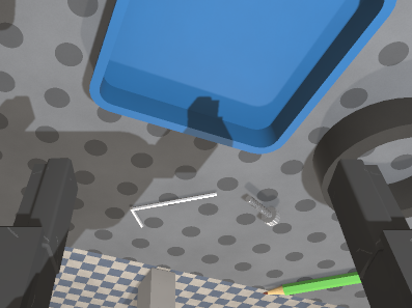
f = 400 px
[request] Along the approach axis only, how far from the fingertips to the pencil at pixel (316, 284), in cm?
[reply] 10.6 centimetres more.
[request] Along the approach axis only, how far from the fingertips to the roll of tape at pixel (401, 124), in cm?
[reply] 9.0 centimetres more.
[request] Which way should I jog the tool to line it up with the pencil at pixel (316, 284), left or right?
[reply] Right.
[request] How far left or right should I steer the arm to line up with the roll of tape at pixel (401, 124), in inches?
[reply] Roughly 5.0 inches right for the roll of tape at pixel (401, 124).
